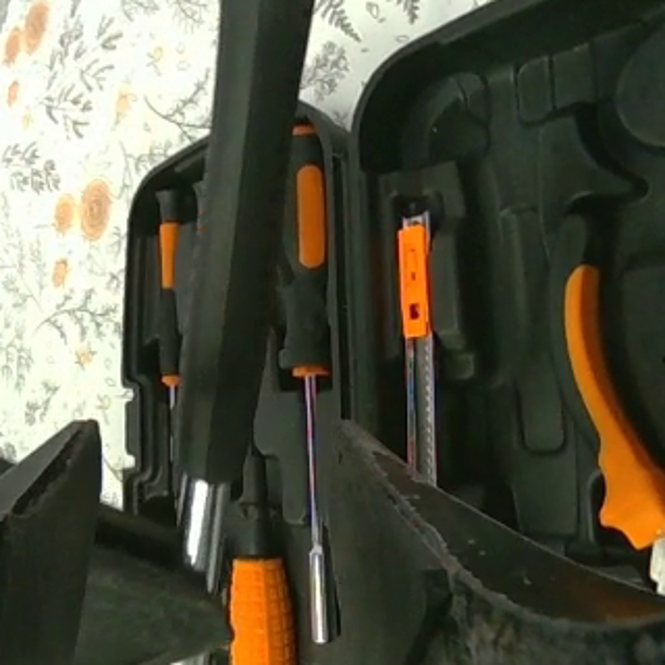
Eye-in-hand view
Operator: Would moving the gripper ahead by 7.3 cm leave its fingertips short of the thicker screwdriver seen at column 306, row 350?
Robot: Yes.
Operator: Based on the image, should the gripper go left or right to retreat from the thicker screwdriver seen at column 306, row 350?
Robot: Left.
